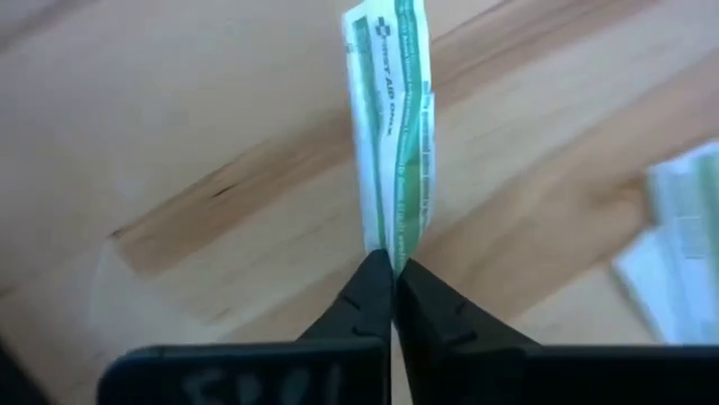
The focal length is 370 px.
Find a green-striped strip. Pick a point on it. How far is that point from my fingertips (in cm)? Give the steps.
Where the fingertips would meet: at (396, 269), depth ≈ 11.0 cm
Green-striped strip: at (396, 134), depth ≈ 9.5 cm
Forward = object depth - fingertip depth = 9.5 - 11.0 = -1.5 cm
Right of the fingertips ≈ -0.1 cm
Down from the fingertips ≈ -3.8 cm
Straight-line distance = √(forward² + right² + down²) = √((-1.5)² + (-0.1)² + (-3.8)²) = 4.1 cm
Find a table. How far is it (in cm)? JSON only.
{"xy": [169, 113], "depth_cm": 10.1}
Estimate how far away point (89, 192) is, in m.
0.103
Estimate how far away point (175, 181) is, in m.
0.104
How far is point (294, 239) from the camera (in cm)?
10.9
